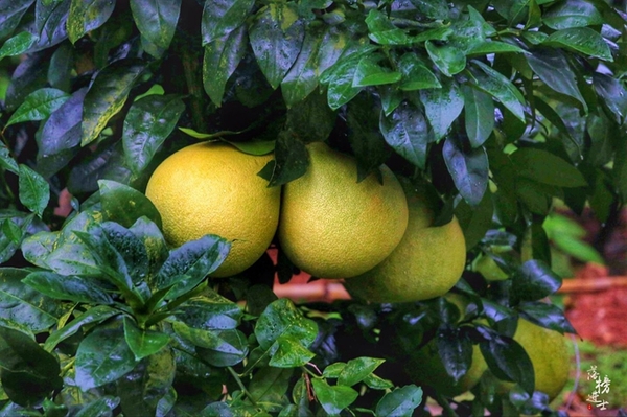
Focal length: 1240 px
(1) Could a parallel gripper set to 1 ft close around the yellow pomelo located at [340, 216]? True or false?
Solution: true
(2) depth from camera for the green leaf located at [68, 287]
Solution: roughly 4.0 ft
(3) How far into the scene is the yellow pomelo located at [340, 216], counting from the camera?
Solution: roughly 4.8 ft
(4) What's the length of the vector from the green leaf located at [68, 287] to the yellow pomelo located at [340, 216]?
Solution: roughly 1.2 ft
